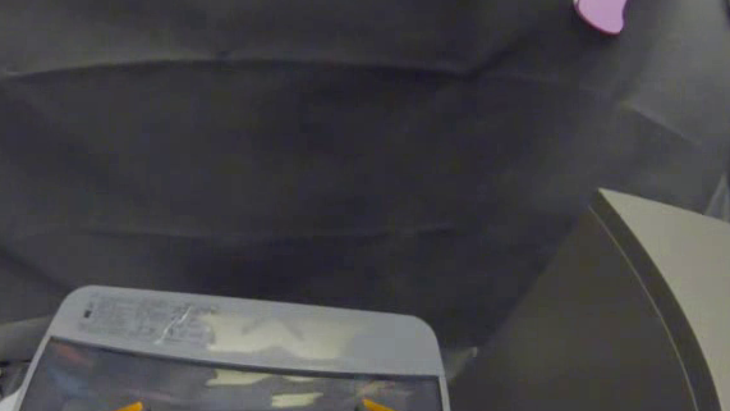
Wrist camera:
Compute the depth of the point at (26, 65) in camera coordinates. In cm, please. About 36.4 centimeters.
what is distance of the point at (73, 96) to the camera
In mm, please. It's roughly 418 millimeters from the lens.
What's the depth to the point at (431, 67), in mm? 509 millimeters, roughly.
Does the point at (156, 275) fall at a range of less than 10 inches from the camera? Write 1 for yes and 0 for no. 0
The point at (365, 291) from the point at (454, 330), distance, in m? Close to 0.347 meters.
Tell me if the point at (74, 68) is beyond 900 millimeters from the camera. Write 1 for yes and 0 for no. 0
